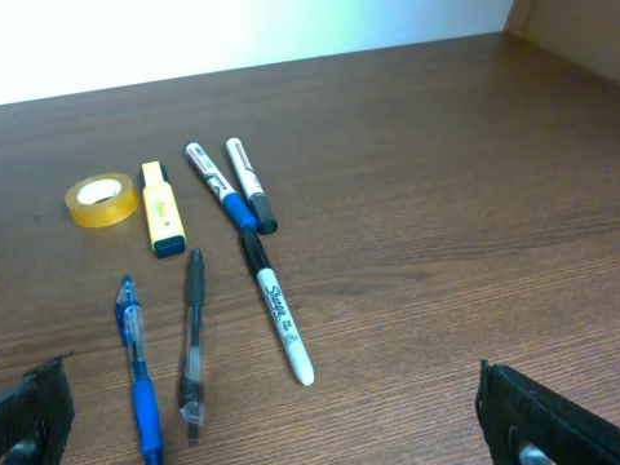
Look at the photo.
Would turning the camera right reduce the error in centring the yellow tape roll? No
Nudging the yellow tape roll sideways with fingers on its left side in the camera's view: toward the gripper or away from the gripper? Toward the gripper
